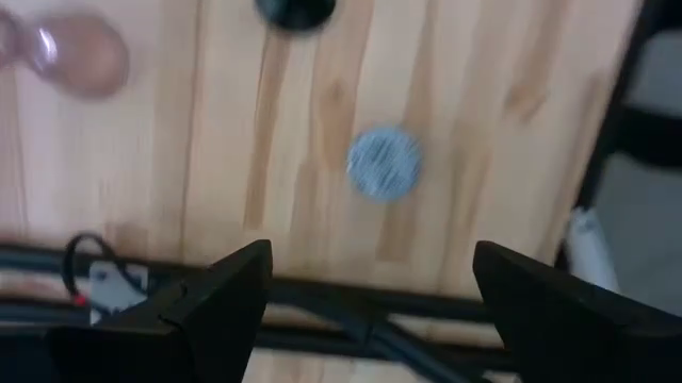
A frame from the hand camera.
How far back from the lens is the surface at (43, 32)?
about 25.6 cm
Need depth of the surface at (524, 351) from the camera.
about 8.3 cm
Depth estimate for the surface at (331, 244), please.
about 33.9 cm
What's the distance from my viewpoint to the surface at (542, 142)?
about 33.1 cm
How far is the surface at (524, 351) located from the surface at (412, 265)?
about 27.4 cm
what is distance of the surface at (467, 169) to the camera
about 33.2 cm
